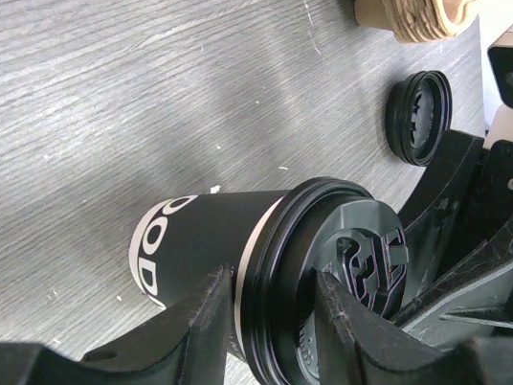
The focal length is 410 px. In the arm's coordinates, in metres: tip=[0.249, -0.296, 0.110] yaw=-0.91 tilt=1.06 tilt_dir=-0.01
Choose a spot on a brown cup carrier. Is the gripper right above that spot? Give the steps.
Brown cup carrier: pixel (424, 19)
Where the gripper would land: (269, 278)
Error right in the image: about 0.188 m
Error up in the image: about 0.148 m
Image right, in the arm's axes = (cos(yaw), sin(yaw)) = (cos(-0.91), sin(-0.91)) = (0.614, -0.790)
Image up, in the arm's axes = (-sin(yaw), cos(yaw)) = (0.790, 0.614)
Move = error right * image right + error up * image up = 0.188 * (0.614, -0.790) + 0.148 * (0.790, 0.614) = (0.232, -0.058) m
Target = tip + move = (0.249, -0.296) + (0.232, -0.058) = (0.481, -0.354) m
Length of the move = sqrt(0.232^2 + (-0.058)^2) = 0.239 m
Lined up (within 0.02 m)? 0.239 >= 0.02, so no
